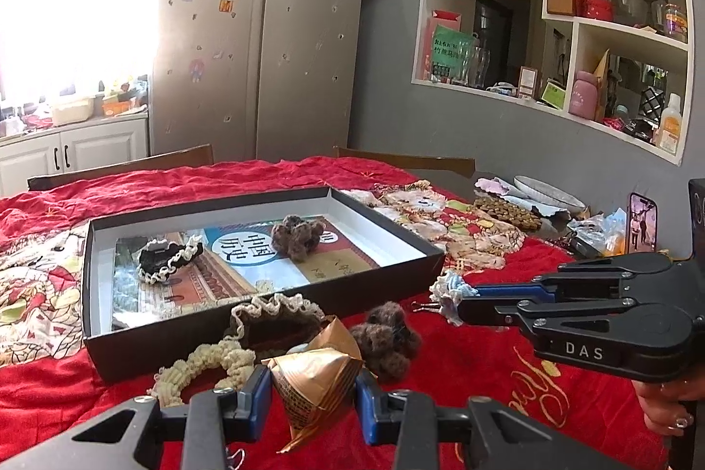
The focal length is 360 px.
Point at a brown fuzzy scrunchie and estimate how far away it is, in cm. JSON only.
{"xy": [297, 237], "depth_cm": 35.9}
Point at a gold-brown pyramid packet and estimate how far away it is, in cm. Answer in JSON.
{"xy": [316, 383], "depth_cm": 13.4}
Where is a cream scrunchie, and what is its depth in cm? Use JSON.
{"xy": [204, 366], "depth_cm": 22.0}
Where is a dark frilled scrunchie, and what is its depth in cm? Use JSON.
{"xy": [277, 315], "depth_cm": 24.4}
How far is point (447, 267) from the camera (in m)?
0.40
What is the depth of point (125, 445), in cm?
6.7
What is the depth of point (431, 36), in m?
1.12
